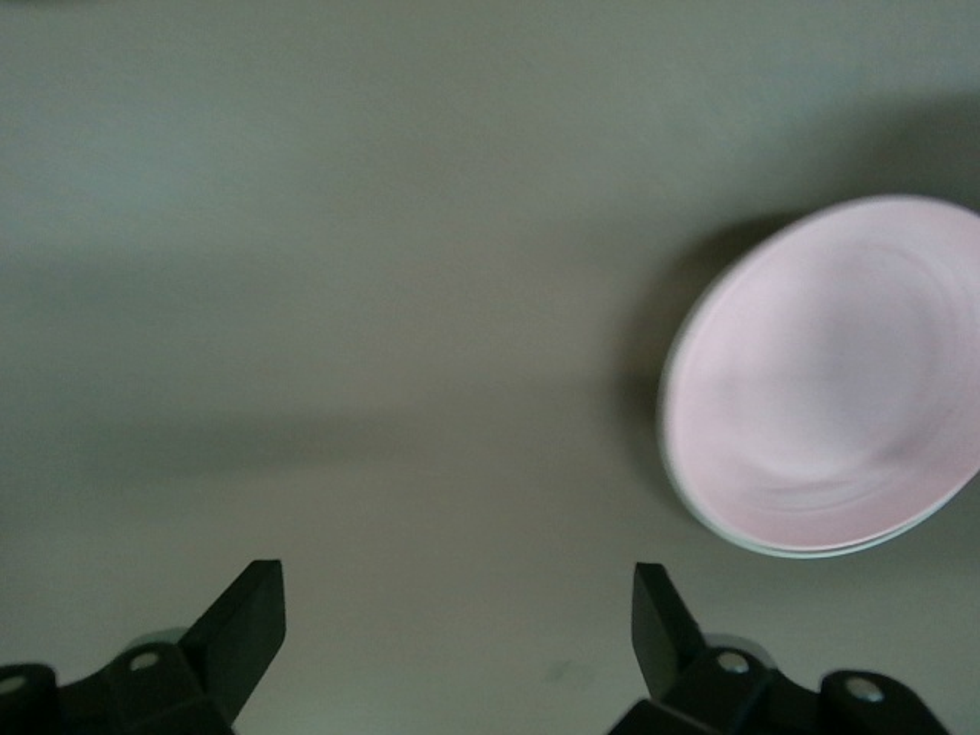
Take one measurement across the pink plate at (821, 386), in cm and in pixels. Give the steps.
Real size ≈ 19.8 cm
Edge pixels: (819, 213), (819, 555)
Apparent size = 555 - 213 = 342 px
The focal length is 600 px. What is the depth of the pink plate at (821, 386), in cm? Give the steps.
Distance = focal length × real size / apparent size = 600 × 19.8 / 342 = 34.7 cm
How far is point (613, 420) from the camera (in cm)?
34.8
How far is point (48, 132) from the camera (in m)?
0.289
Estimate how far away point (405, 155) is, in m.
0.302
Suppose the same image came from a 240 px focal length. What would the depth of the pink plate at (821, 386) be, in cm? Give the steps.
Distance = focal length × real size / apparent size = 240 × 19.8 / 342 = 13.9 cm
